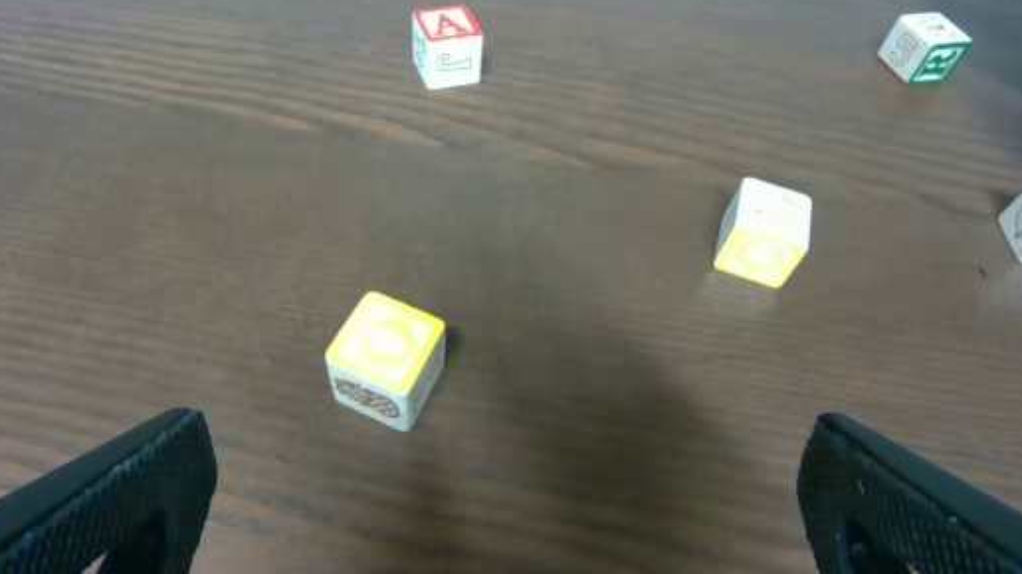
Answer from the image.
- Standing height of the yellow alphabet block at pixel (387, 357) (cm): 3.2
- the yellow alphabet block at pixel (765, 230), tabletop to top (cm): 3.1
